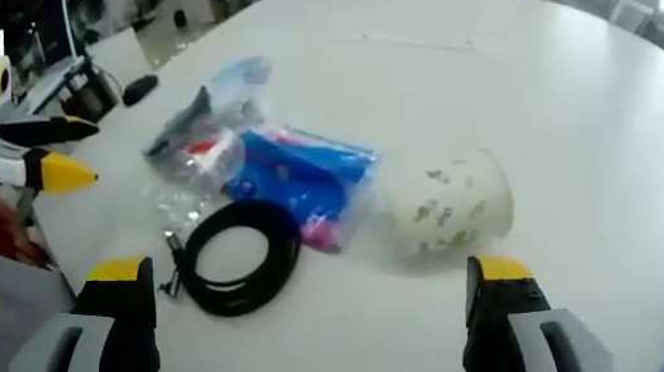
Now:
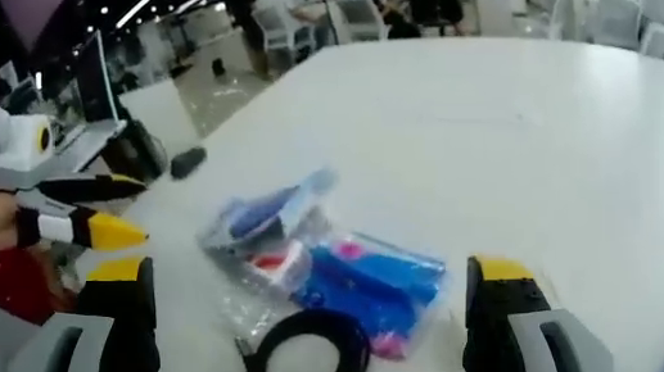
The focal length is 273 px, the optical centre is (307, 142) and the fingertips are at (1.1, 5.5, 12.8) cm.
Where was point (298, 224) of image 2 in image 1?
[229, 113]
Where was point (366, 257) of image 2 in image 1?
[299, 145]
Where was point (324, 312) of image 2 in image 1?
[254, 203]
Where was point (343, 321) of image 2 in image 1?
[273, 211]
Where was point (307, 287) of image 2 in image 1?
[239, 177]
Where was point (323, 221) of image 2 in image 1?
[255, 114]
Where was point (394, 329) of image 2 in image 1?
[325, 213]
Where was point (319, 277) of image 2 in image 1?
[251, 165]
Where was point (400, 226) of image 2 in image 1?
[335, 122]
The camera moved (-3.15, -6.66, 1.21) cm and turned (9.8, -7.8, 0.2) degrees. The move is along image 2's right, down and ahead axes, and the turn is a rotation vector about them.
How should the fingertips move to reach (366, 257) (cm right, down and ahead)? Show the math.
Same point in image 1: (299, 145)
Lens distortion: too large to triangulate
Depth by eye ~ 26.1 cm
Right of the camera ~ 6.2 cm
Down from the camera ~ 11.9 cm
From the fingertips = (right, down, depth) - fingertips = (6.2, 11.9, 26.1) - (1.1, 5.5, 12.8) = (5.1, 6.4, 13.3) cm
Is that point where the fingertips would close? no
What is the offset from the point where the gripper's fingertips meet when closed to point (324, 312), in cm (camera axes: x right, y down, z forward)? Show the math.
Same point in image 1: (254, 203)
Lens distortion: too large to triangulate
Depth by eye ~ 22.3 cm
Right of the camera ~ 1.6 cm
Down from the camera ~ 16.2 cm
From the fingertips = (right, down, depth) - fingertips = (1.6, 16.2, 22.3) - (1.1, 5.5, 12.8) = (0.5, 10.7, 9.5) cm
Is that point where the fingertips would close? no
